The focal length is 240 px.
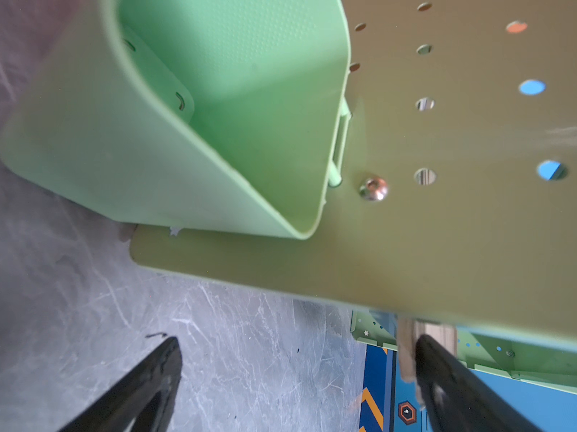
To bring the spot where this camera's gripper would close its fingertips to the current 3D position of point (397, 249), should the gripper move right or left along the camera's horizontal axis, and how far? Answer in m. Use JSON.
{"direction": "right", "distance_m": 0.028}

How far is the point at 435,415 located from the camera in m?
0.083

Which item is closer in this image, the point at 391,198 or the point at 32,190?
the point at 391,198

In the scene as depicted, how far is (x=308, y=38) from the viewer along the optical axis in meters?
0.095

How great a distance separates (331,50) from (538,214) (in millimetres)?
87

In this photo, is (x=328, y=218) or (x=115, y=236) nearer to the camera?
(x=328, y=218)

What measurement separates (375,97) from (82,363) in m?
0.169

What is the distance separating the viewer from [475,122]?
7.6 centimetres

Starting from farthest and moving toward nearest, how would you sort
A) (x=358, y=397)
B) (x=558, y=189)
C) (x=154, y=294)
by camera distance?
(x=358, y=397) → (x=154, y=294) → (x=558, y=189)

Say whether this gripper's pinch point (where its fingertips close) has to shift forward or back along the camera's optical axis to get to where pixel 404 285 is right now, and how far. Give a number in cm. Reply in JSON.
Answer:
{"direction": "back", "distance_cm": 2.9}

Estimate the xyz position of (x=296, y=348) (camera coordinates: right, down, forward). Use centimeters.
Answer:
(1.0, 15.0, 29.6)

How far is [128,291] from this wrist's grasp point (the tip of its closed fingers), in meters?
0.095

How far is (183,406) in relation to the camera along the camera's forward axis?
16.1 centimetres

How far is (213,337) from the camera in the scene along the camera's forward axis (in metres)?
0.182

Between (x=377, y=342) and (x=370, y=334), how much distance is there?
0.017 metres

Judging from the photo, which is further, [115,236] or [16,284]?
[115,236]

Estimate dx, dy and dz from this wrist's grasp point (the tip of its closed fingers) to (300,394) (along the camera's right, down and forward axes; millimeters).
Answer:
(11, 161, 212)

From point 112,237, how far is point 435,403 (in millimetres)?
153

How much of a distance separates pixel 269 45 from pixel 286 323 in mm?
249

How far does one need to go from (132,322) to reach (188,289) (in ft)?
0.116

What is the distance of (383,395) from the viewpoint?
2.153ft

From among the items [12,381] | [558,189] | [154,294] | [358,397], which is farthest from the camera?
[358,397]

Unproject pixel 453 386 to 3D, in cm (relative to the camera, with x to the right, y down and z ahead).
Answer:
(5.1, 5.0, 7.4)

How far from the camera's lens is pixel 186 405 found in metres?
0.162

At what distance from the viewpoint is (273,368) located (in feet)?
0.829

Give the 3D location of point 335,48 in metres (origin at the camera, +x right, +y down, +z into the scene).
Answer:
(0.019, -0.063, 0.096)

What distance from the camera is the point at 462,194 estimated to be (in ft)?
0.228
